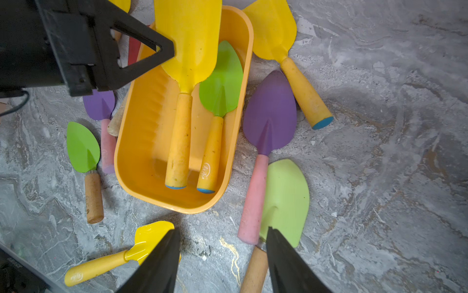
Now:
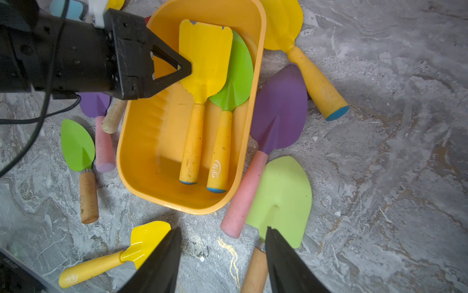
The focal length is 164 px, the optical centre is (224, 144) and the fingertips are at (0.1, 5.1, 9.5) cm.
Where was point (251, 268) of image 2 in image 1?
[251, 266]
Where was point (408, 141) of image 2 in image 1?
[400, 146]
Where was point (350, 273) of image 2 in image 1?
[346, 271]
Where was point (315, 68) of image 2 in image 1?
[304, 79]
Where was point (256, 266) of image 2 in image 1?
[255, 264]
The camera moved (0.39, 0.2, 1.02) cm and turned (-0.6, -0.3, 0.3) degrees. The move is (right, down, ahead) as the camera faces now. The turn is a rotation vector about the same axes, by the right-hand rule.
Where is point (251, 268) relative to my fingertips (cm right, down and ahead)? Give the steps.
Match in image 1: (251, 266)
Lens distortion: small
Without the rotation = (251, 266) rotated by (0.6, 0.3, -0.3) degrees = (252, 263)
Parallax in y = 263 - 268 = -5 px, too small to triangulate
Depth by eye ~ 19.5 cm
Right of the camera ~ 3.3 cm
Down from the camera ~ 13.8 cm
From the fingertips = (right, down, depth) - fingertips = (3.3, 13.8, 19.5) - (0.1, 5.1, 9.5) = (3.2, 8.7, 10.0) cm
Is that point where the fingertips would close? no
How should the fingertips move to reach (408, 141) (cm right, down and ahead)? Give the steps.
Match in image 1: (400, 146)
Lens distortion: small
Without the rotation = (400, 146) rotated by (0.6, 0.3, -0.3) degrees = (402, 143)
Parallax in x = 402 - 408 = -6 px, too small to triangulate
Depth by eye ~ 18.5 cm
Right of the camera = (x - centre x) * depth / focal length = (408 - 224) * 18.5 / 164 = 20.8 cm
Down from the camera = (y - centre y) * depth / focal length = (141 - 144) * 18.5 / 164 = -0.3 cm
From the fingertips = (right, down, depth) - fingertips = (20.8, -0.3, 18.5) - (0.1, 5.1, 9.5) = (20.7, -5.4, 9.0) cm
Is that point where the fingertips would close? no
